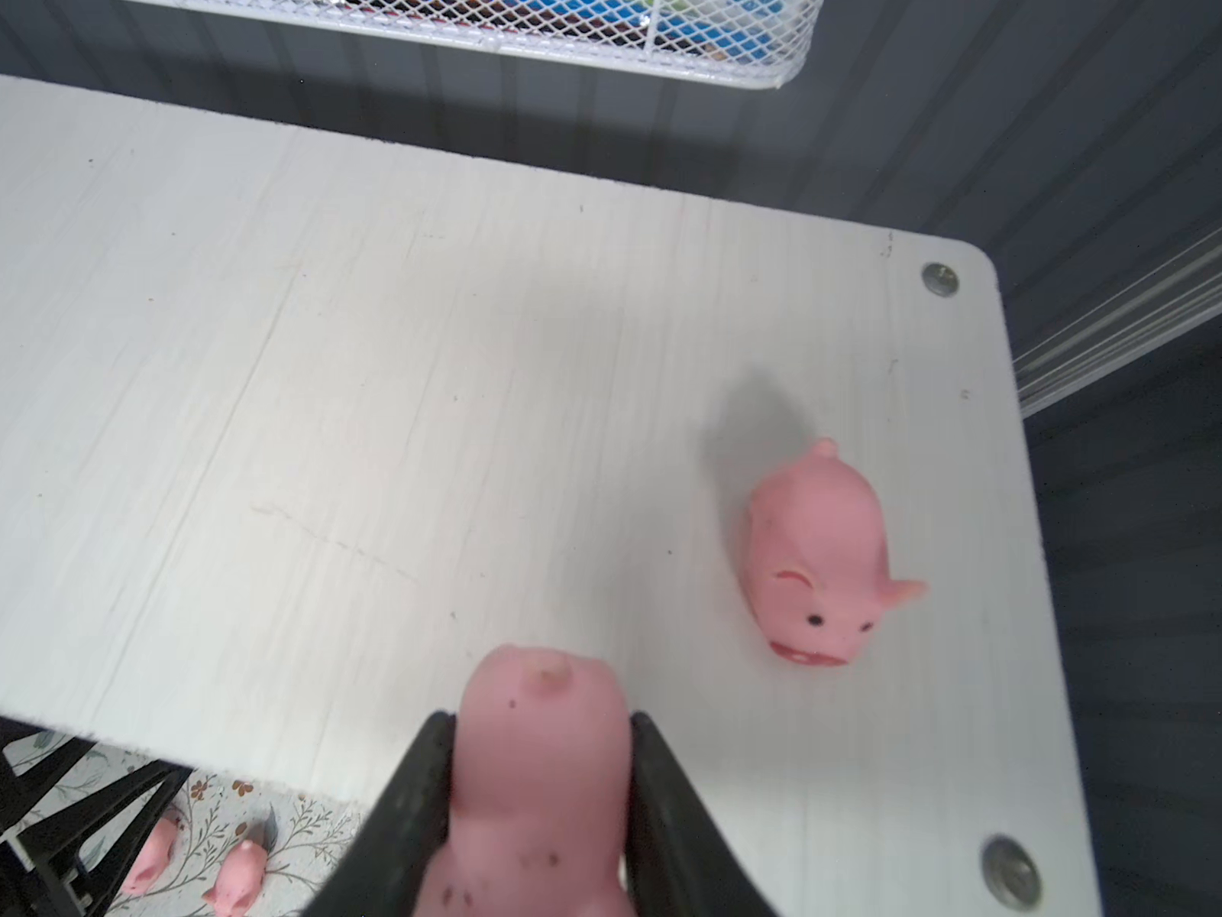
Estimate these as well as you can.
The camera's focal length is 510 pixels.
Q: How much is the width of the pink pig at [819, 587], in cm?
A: 3.7 centimeters
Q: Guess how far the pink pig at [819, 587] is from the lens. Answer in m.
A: 0.113 meters
